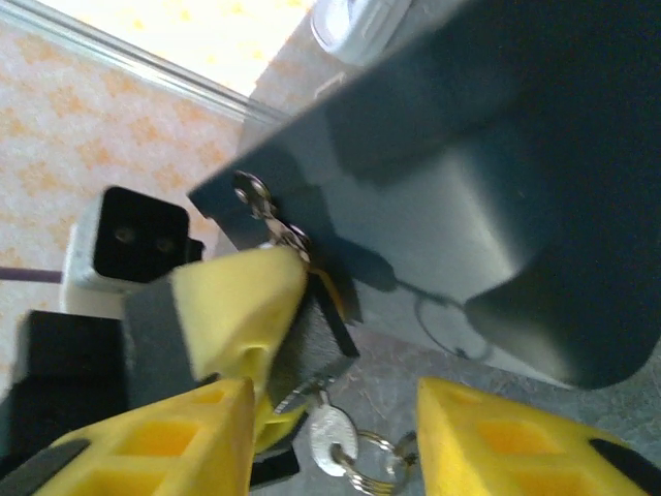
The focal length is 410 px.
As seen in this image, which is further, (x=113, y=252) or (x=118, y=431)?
(x=113, y=252)

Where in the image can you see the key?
(331,442)

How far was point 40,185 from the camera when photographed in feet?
2.080

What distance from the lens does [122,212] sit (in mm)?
170

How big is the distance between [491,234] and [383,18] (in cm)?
31.7

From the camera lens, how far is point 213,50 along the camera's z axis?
700 mm

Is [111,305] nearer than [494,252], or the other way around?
[494,252]

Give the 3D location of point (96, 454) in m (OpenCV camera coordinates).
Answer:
(-0.036, 0.032, 0.061)

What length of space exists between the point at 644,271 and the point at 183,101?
837 millimetres

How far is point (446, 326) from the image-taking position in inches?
3.65

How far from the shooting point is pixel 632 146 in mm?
62

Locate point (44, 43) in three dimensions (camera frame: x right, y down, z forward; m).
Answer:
(-0.483, -0.334, 0.666)

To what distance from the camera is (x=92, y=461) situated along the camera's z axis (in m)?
0.059

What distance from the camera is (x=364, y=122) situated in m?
0.068

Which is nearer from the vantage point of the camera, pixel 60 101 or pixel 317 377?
pixel 317 377

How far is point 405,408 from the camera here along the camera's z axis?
22.0 centimetres

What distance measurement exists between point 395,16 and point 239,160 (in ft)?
0.906

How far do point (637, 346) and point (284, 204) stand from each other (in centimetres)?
8.5
